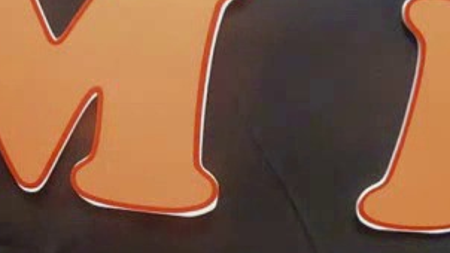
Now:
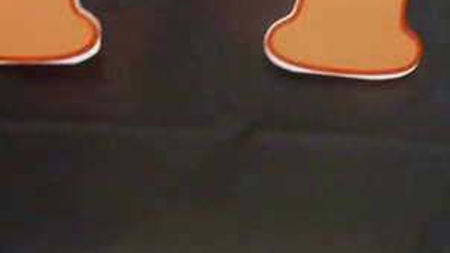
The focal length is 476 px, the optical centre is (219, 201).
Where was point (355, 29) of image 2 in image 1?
[429, 193]
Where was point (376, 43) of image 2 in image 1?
[443, 204]
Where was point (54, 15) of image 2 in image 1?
[177, 170]
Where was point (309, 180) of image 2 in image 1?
out of view
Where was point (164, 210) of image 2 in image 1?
out of view
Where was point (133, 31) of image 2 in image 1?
[240, 182]
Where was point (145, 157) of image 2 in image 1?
out of view
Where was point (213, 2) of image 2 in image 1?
[319, 166]
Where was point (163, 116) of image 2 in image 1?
out of view
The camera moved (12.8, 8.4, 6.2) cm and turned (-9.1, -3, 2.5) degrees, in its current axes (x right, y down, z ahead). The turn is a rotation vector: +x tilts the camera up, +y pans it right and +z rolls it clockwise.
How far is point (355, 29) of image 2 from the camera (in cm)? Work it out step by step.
Same point in image 1: (429, 193)
Lens distortion: too large to triangulate
Depth ≈ 41.1 cm
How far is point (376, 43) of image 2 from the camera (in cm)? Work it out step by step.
Same point in image 1: (443, 204)
Lens distortion: too large to triangulate
Depth ≈ 42.0 cm
